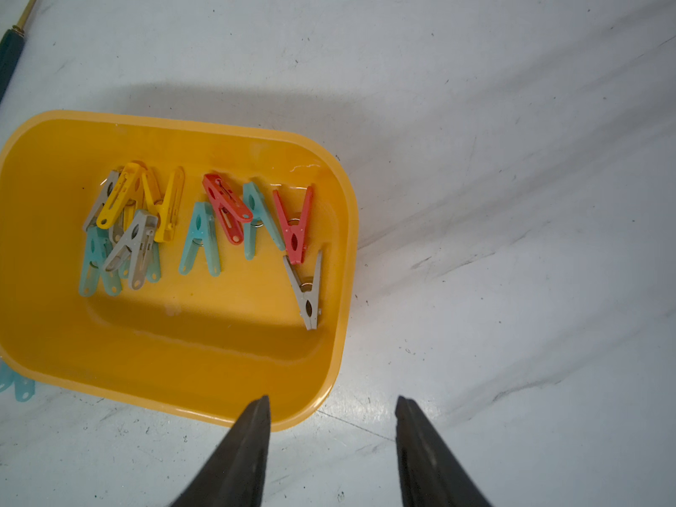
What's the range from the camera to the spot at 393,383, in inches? 8.7 in
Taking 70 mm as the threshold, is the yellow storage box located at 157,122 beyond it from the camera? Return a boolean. true
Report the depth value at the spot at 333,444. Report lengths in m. 0.225 m
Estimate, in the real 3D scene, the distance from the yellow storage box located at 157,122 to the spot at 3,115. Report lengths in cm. 22.1 cm
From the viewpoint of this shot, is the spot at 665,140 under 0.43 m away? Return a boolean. true
